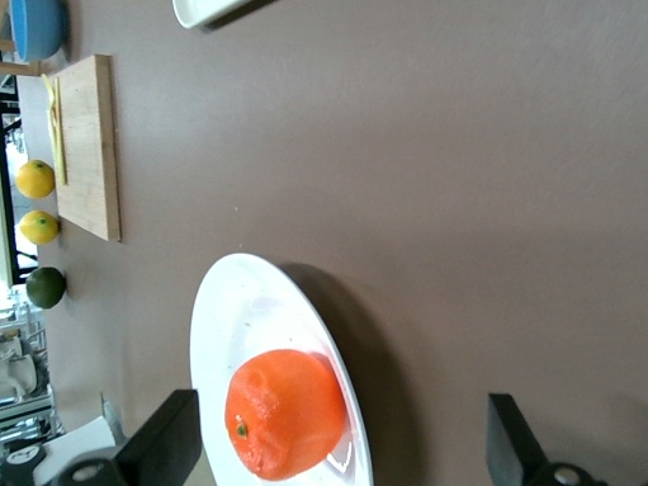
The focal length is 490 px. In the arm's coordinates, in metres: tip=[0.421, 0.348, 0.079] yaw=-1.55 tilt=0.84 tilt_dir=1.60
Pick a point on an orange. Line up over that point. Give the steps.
Orange: at (284, 406)
Where the gripper would land: (499, 339)
Offset right in the image ≈ -0.103 m
Offset up in the image ≈ -0.053 m
Image right, in the arm's axes = (cos(yaw), sin(yaw)) = (cos(-1.55), sin(-1.55)) = (0.021, -1.000)
Image up, in the arm's axes = (-sin(yaw), cos(yaw)) = (1.000, 0.021)
Move = offset right × image right + offset up × image up = -0.103 × (0.021, -1.000) + (-0.053) × (1.000, 0.021) = (-0.055, 0.102) m
Target = tip + move = (0.421, 0.348) + (-0.055, 0.102) = (0.366, 0.450) m
Distance to move = √((-0.055)² + 0.102²) = 0.116 m
Lined up before the move (within 0.02 m)? 0.116 ≥ 0.02, so no
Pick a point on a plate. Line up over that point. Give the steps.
Plate: at (251, 311)
Where the gripper would land: (499, 339)
Offset right in the image ≈ -0.205 m
Offset up in the image ≈ -0.028 m, after correcting for the viewing angle (in raw pixels, the point is above the landing spot)
Image right, in the arm's axes = (cos(yaw), sin(yaw)) = (cos(-1.55), sin(-1.55)) = (0.021, -1.000)
Image up, in the arm's axes = (-sin(yaw), cos(yaw)) = (1.000, 0.021)
Move = offset right × image right + offset up × image up = -0.205 × (0.021, -1.000) + (-0.028) × (1.000, 0.021) = (-0.032, 0.204) m
Target = tip + move = (0.421, 0.348) + (-0.032, 0.204) = (0.389, 0.552) m
Distance to move = √((-0.032)² + 0.204²) = 0.206 m
Lined up before the move (within 0.02 m)? 0.206 ≥ 0.02, so no
